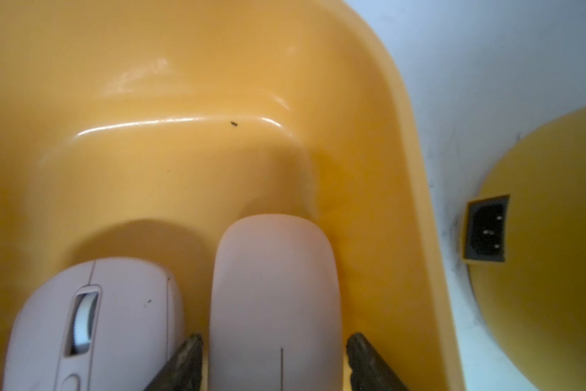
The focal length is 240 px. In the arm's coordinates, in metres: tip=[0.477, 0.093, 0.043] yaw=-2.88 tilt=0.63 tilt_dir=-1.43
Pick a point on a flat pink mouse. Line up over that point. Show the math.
Flat pink mouse: pixel (272, 280)
Spot straight below the gripper: (278, 346)
Gap right in the image ≈ -0.003 m
Gap up in the image ≈ 0.024 m
Image right, in the arm's axes = (cos(yaw), sin(yaw)) = (cos(-2.88), sin(-2.88)) = (-0.966, -0.259)
Image up, in the arm's axes = (-sin(yaw), cos(yaw)) = (0.259, -0.966)
Move = gap right · image right + gap up · image up = -0.003 · (-0.966, -0.259) + 0.024 · (0.259, -0.966) = (0.009, -0.022) m
Goal = tip + move = (0.477, 0.093) + (0.009, -0.022) = (0.486, 0.071) m
Length of the move = √(0.009² + (-0.022)²) = 0.024 m
Lined up before the move (within 0.02 m)? 0.024 ≥ 0.02, so no
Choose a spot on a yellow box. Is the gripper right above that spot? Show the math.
Yellow box: pixel (399, 183)
Spot straight below the gripper: (278, 346)
Gap right in the image ≈ 0.034 m
Gap up in the image ≈ 0.055 m
Image right, in the arm's axes = (cos(yaw), sin(yaw)) = (cos(-2.88), sin(-2.88)) = (-0.966, -0.259)
Image up, in the arm's axes = (-sin(yaw), cos(yaw)) = (0.259, -0.966)
Move = gap right · image right + gap up · image up = 0.034 · (-0.966, -0.259) + 0.055 · (0.259, -0.966) = (-0.019, -0.062) m
Goal = tip + move = (0.477, 0.093) + (-0.019, -0.062) = (0.458, 0.031) m
Length of the move = √((-0.019)² + (-0.062)²) = 0.065 m
Lined up (within 0.02 m)? 0.065 ≥ 0.02, so no
